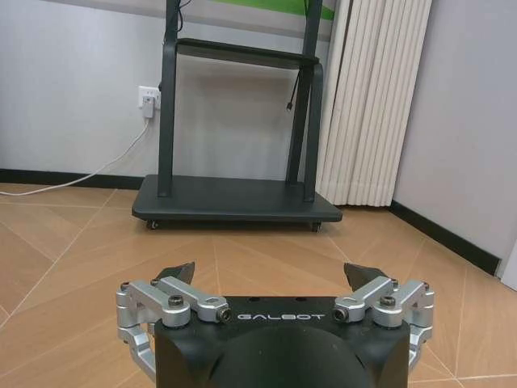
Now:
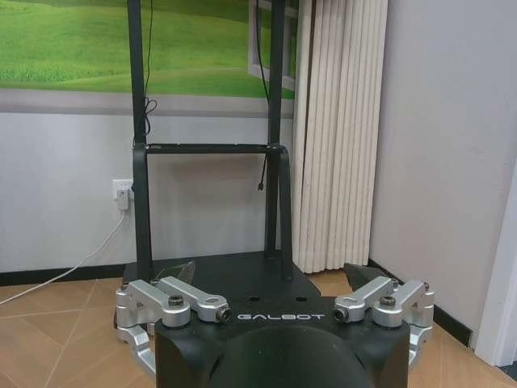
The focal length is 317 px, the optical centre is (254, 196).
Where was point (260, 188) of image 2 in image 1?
[289, 108]
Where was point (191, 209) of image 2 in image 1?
[215, 128]
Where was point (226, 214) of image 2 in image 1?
[250, 138]
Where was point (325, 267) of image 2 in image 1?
[347, 202]
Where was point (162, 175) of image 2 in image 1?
[189, 87]
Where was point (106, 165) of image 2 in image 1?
[133, 69]
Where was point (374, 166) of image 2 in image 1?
[410, 99]
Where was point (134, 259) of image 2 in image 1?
[155, 171]
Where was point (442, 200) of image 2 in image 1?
[485, 125]
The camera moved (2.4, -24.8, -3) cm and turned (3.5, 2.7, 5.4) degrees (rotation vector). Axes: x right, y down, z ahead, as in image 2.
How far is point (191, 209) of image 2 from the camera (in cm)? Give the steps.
Match in image 1: (215, 128)
Lens distortion: small
Without the rotation = (215, 128) rotated by (-3.5, -2.7, -5.4) degrees = (195, 152)
Disparity in y = 152 - 209 = -57 px
Pixels from centre = 152 - 196 = -44 px
Depth = (focal length * move down - pixels from centre * move ahead) / disparity = (317 * (-24.8) - (-44) * (-3)) / (-57) = (-7861.6 - 132) / (-57) = -7993.6 / (-57) = 140.2 cm
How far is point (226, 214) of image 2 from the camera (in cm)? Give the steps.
Match in image 1: (250, 138)
Lens distortion: small
Without the rotation = (250, 138) rotated by (-3.5, -2.7, -5.4) degrees = (231, 159)
Disparity in y = 159 - 214 = -55 px
Pixels from centre = 159 - 196 = -37 px
Depth = (focal length * move down - pixels from centre * move ahead) / disparity = (317 * (-24.8) - (-37) * (-3)) / (-55) = (-7861.6 - 111) / (-55) = -7972.6 / (-55) = 145.0 cm
